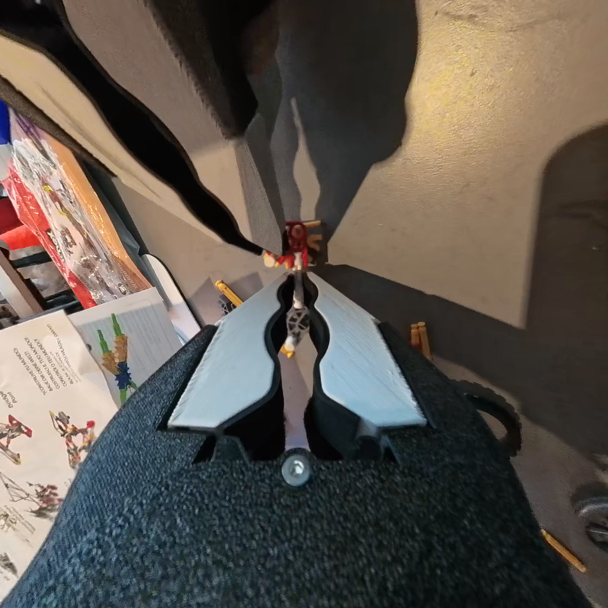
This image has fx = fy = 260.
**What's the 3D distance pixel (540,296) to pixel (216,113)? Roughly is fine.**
13 centimetres or so.

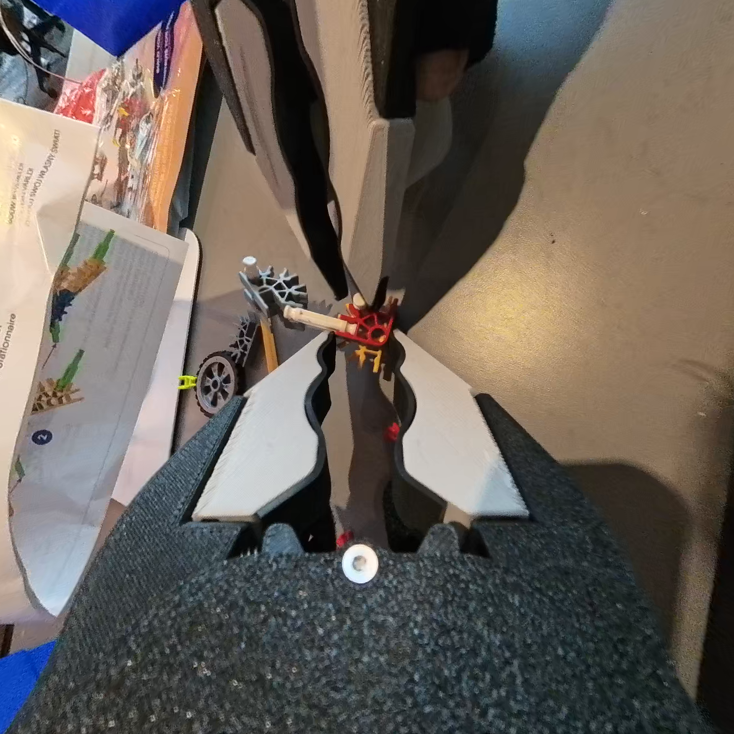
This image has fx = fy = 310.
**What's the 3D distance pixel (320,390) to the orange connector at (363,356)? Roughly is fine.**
5 centimetres or so.

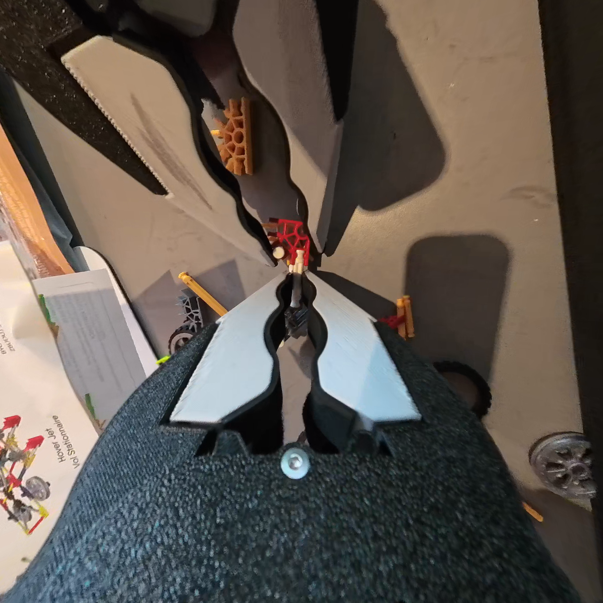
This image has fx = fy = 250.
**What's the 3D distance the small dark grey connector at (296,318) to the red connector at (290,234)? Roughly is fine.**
5 centimetres or so.

